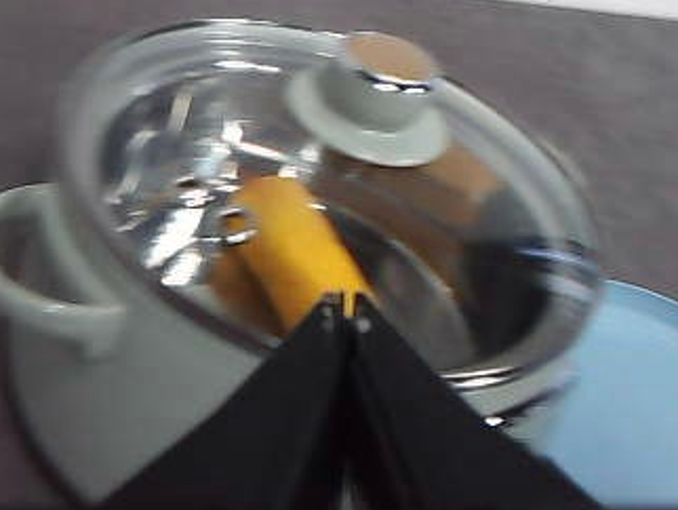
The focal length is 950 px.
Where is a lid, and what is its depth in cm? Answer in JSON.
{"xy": [462, 220], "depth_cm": 49.0}
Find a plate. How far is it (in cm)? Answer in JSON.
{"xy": [676, 416], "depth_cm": 54.6}
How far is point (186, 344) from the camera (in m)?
0.32
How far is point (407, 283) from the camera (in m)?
0.50
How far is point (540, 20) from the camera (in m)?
1.00
